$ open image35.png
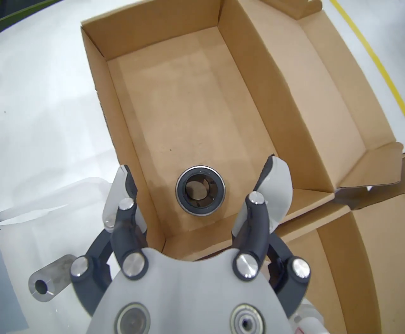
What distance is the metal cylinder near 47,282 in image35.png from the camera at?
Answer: ~15.6 centimeters
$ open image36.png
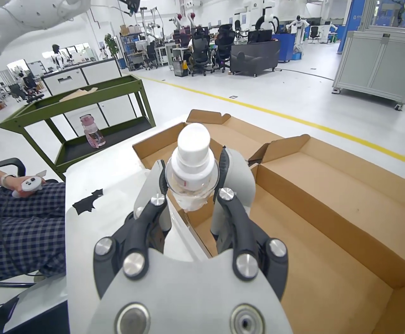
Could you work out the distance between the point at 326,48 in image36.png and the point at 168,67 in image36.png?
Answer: ~551.8 centimeters
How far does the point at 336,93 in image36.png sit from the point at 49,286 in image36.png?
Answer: ~356.5 centimeters
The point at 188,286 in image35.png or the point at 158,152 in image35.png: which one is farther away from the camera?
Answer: the point at 158,152 in image35.png
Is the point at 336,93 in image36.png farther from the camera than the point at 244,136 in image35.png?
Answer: yes
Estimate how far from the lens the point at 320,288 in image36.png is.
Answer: ~22.0 centimeters
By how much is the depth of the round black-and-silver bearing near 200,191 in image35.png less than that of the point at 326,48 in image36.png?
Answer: 430.5 centimeters
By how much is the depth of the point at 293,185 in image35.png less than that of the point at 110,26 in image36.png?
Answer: 486.4 centimeters
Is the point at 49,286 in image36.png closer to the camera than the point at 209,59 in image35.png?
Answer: no
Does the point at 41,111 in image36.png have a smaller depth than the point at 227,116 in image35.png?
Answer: no
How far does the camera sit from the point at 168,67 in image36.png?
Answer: ~562.6 centimeters
